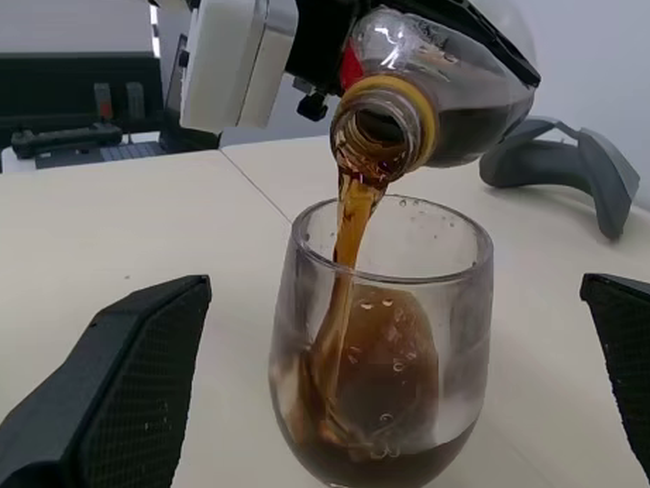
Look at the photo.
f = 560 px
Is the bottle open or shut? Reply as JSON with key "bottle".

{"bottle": "open"}

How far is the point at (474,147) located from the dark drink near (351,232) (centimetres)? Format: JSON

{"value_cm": 6.1}

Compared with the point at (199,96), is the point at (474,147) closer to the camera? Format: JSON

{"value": false}

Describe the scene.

A robotic gripper tilts a clear bottle and pours a brown liquid into a stemless glass on a pale table. Dark gripper fingers show at the left and right edges. A grey curved object and some dark equipment are in the background.

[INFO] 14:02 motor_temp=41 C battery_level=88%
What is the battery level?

88%

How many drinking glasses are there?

One glass

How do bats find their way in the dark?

Many bats use echolocation, making sounds and listening for the echoes.

